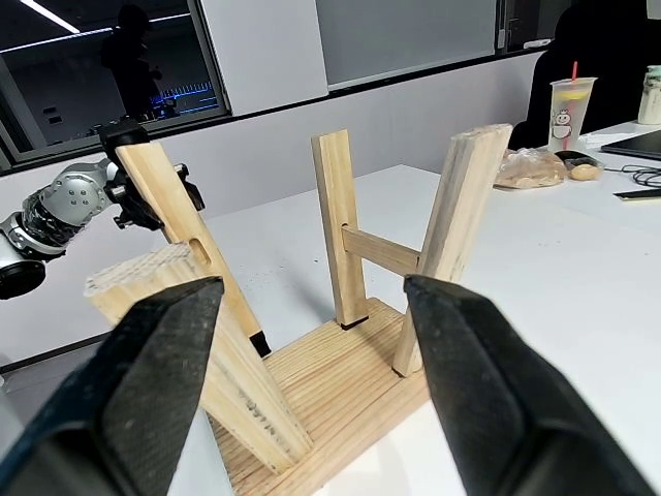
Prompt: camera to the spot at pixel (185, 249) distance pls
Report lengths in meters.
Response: 0.145 meters

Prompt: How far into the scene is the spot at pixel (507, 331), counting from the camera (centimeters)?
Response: 6.3 centimeters

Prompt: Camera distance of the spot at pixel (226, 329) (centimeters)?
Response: 16.5 centimeters

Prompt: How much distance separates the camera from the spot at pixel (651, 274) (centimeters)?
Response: 34.6 centimeters

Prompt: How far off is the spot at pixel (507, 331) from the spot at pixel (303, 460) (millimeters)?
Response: 228 millimeters

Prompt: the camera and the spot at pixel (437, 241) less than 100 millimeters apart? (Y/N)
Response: N

